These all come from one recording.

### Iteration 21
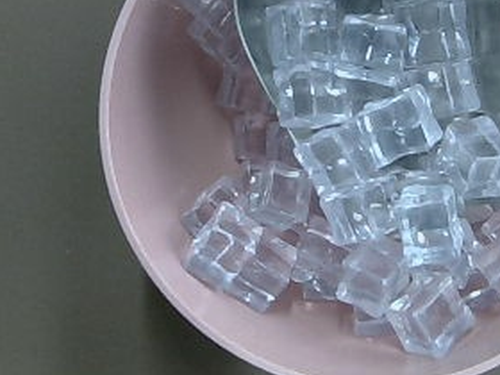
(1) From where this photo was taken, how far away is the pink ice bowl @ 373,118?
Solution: From the viewpoint of this photo, the pink ice bowl @ 373,118 is 30.2cm away.
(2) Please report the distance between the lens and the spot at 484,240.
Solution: The estimated depth of the spot at 484,240 from the camera is 32.3cm.
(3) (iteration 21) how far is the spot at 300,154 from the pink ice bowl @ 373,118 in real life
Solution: The real-world distance between the pink ice bowl @ 373,118 and the spot at 300,154 is approximately 3.1cm.

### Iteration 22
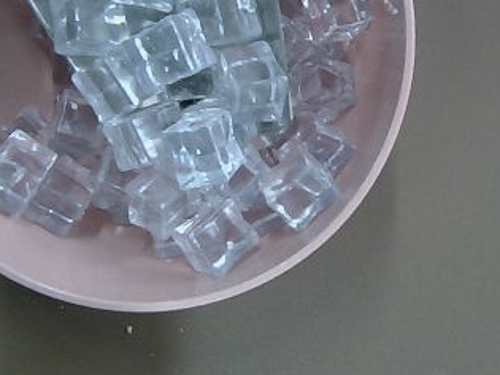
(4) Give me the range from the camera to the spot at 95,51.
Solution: The spot at 95,51 appears at a camera distance of 28.2cm.
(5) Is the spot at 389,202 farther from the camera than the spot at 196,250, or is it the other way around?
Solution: Of the spot at 389,202 and the spot at 196,250, the one with the larger depth is the spot at 389,202.
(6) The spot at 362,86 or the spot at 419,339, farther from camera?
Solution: Of the spot at 362,86 and the spot at 419,339, the one with the larger depth is the spot at 419,339.
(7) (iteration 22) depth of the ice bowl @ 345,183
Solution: The z-distance from the camera to the ice bowl @ 345,183 is 28.7cm.
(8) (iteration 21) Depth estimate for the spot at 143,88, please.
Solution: The camera sees the spot at 143,88 at a depth of 32.9cm.
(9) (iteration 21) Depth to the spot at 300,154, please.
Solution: Relative to the camera, the spot at 300,154 sits at a depth of 31.2cm.
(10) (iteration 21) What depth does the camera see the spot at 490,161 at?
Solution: From the lens, the spot at 490,161 is about 29.8cm away.
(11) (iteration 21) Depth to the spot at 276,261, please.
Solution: The spot at 276,261 has a depth from the camera of 33.4cm.
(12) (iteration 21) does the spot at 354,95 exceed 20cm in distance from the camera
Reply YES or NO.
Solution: YES
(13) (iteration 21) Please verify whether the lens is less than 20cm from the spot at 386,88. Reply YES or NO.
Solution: NO
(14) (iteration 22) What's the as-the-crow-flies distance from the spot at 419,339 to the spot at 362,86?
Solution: The spot at 362,86 lies at a distance from the spot at 419,339 of about 13.5cm.
